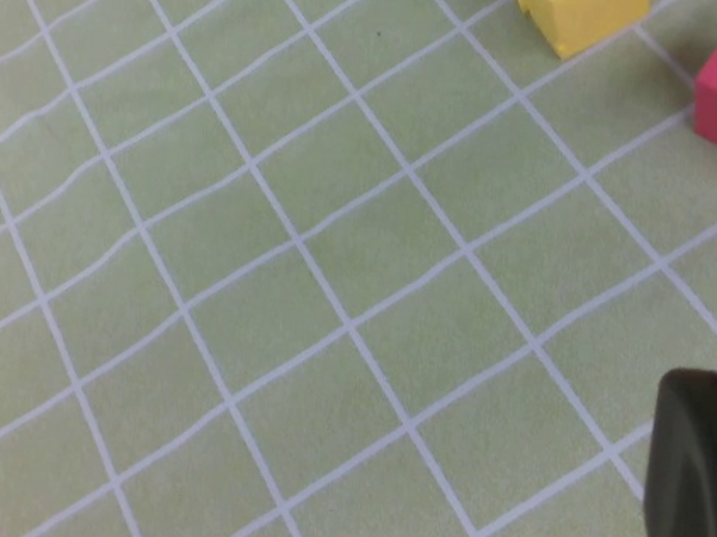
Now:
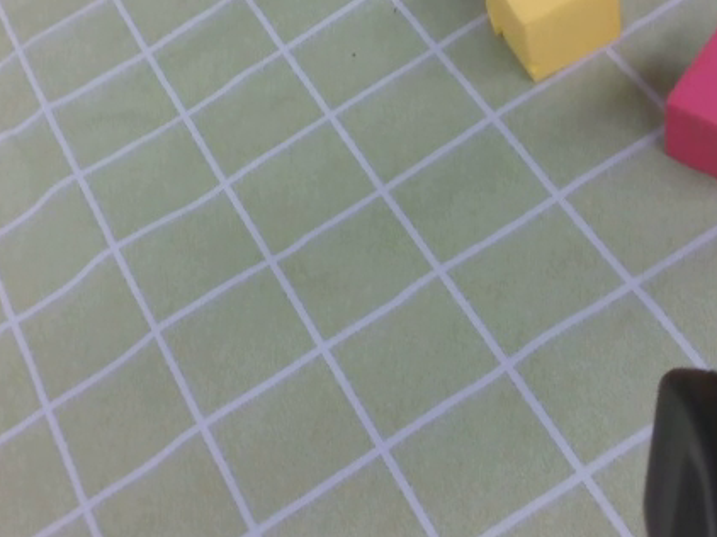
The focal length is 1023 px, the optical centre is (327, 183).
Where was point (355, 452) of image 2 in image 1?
[382, 430]
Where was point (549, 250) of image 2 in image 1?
[576, 229]
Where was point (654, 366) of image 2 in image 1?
[683, 344]
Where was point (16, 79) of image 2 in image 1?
[42, 59]
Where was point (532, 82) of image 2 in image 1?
[559, 60]
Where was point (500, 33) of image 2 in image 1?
[527, 11]
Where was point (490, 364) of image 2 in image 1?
[517, 343]
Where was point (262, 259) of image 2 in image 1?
[288, 238]
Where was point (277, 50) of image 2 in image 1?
[302, 29]
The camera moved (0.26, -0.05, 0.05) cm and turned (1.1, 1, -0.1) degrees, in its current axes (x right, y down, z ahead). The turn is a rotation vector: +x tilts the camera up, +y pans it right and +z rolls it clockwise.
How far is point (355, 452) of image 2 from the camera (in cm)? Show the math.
In image 1: (382, 430)
Lens distortion: small
Without the rotation = (382, 430) rotated by (-1.1, -1, 0.1) degrees = (364, 451)
Shift in x = 364 - 355 = 9 px, too small to triangulate
Depth by eye: about 32.4 cm
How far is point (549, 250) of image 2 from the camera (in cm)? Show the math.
In image 1: (576, 229)
Lens distortion: small
Without the rotation = (576, 229) rotated by (-1.1, -1, 0.1) degrees = (557, 249)
Shift in x = 557 - 549 = 8 px, too small to triangulate
Depth by eye: about 33.8 cm
